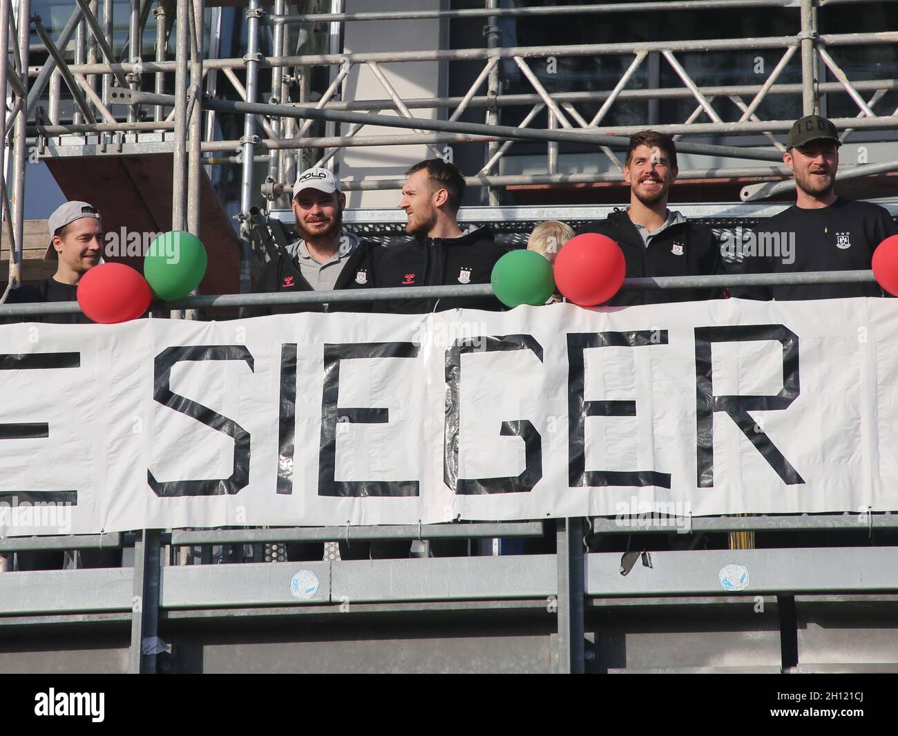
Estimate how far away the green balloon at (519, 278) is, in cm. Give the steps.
Edges: (490, 278), (554, 278)
Physical size ≈ 27.2 cm
Size in the image = 554 - 490 = 64 px
Focal length ≈ 2800 px
Distance from the camera = focal length · physical size / size in the image = 2800 · 27.2 / 64 = 1190.0 cm
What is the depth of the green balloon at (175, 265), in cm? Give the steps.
Edges: (175, 230), (175, 301)
Physical size ≈ 31.4 cm
Size in the image = 301 - 230 = 71 px
Distance from the camera = focal length · physical size / size in the image = 2800 · 31.4 / 71 = 1238.3 cm
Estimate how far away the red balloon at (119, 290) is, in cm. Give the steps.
Edges: (76, 294), (153, 294)
Physical size ≈ 34.0 cm
Size in the image = 153 - 76 = 77 px
Distance from the camera = focal length · physical size / size in the image = 2800 · 34.0 / 77 = 1236.4 cm
